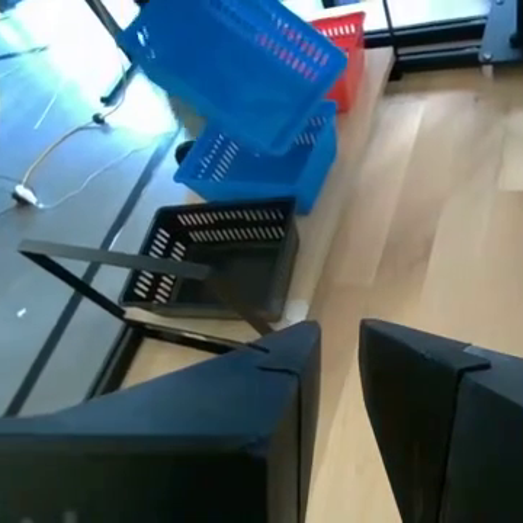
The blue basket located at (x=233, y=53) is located 14.5 inches from the end effector's fingertips.
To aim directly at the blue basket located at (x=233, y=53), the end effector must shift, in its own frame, up.
